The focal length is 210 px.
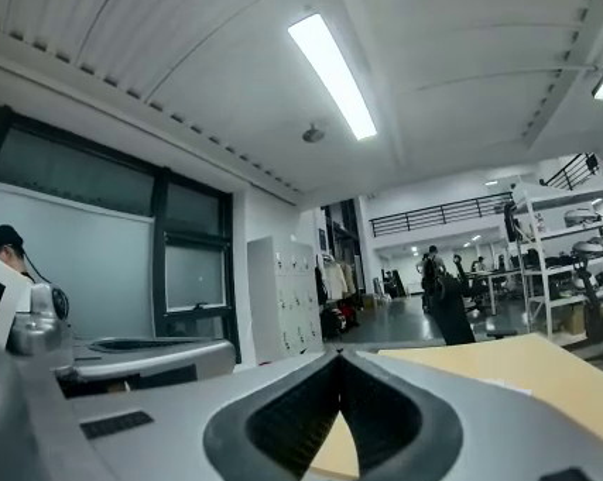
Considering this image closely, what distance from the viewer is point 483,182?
3.89 metres

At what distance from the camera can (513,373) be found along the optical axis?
49.6cm

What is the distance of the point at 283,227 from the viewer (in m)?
3.24

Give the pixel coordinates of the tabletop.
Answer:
(541, 385)

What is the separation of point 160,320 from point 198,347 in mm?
2201

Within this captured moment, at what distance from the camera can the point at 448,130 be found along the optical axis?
6.510ft

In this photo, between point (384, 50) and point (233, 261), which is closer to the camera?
point (384, 50)

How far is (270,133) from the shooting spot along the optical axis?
2160mm

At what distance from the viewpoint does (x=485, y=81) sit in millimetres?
1236

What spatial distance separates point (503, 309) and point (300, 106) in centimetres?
449.8

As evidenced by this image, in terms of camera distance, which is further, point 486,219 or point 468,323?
point 486,219

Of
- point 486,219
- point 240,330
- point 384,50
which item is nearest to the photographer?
point 384,50

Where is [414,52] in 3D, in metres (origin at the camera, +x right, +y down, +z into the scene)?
(0.783, -1.451, 1.176)

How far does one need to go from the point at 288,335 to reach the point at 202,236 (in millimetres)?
1446

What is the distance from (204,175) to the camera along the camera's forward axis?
236.0cm

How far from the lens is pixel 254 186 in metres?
2.85

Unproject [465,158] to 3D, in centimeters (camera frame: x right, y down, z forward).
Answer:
(219.4, -116.6, 230.2)

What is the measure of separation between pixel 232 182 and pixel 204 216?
550mm
